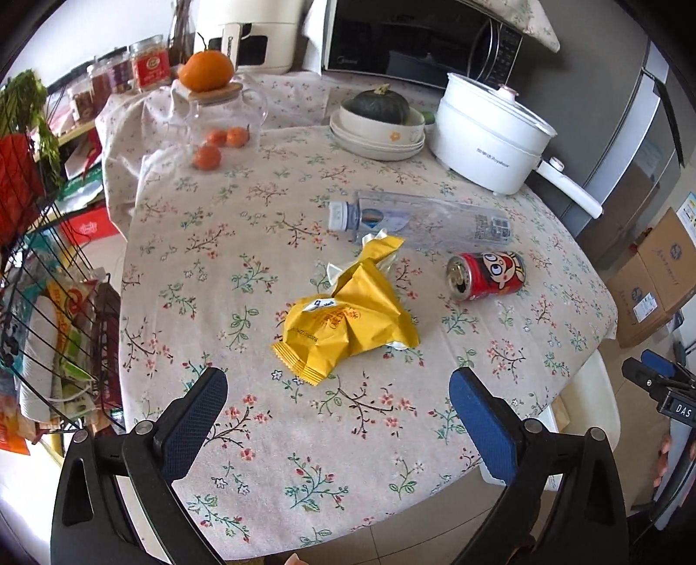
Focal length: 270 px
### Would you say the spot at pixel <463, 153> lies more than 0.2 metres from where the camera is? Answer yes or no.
yes

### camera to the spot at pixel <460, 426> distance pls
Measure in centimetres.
Close to 20.7 centimetres.

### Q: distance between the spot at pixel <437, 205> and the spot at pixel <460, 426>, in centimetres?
roughly 23.5 centimetres

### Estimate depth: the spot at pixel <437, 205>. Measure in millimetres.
I'd estimate 280 millimetres.

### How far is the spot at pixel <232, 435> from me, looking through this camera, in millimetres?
Approximately 180 millimetres.

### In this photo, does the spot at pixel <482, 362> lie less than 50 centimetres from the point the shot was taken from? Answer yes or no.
yes

